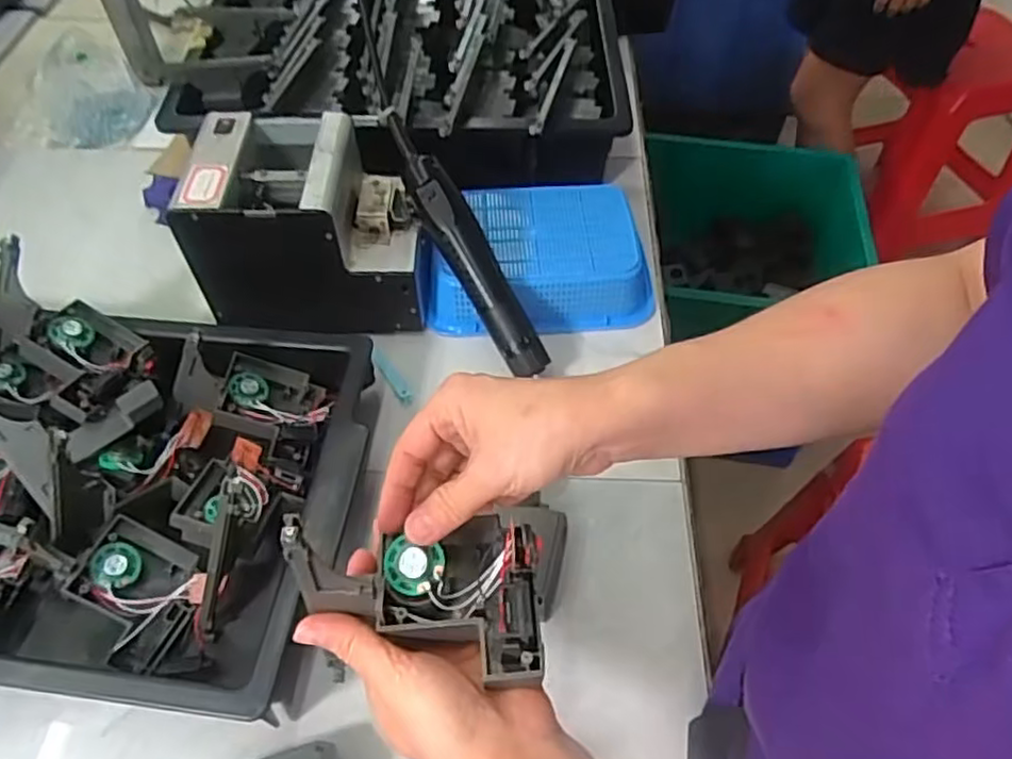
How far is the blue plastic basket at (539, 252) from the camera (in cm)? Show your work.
Edge pixels: (423, 290), (651, 280)
Actual size ≈ 20.9 cm
Size in the image = √((651 − 423)² + (290 − 280)²) = 228 px
Focal length ≈ 710 px
Depth = focal length × actual size ÷ size in the image = 710 × 20.9 ÷ 228 = 65.1 cm
